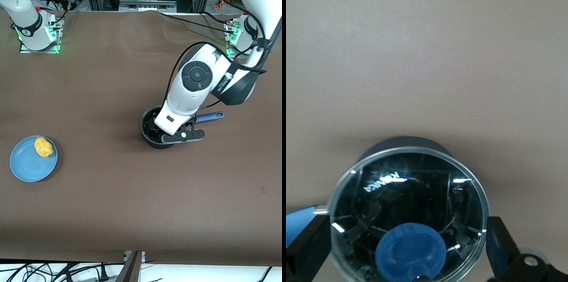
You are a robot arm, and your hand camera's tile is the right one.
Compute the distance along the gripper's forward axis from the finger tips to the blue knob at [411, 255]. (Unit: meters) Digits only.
0.066
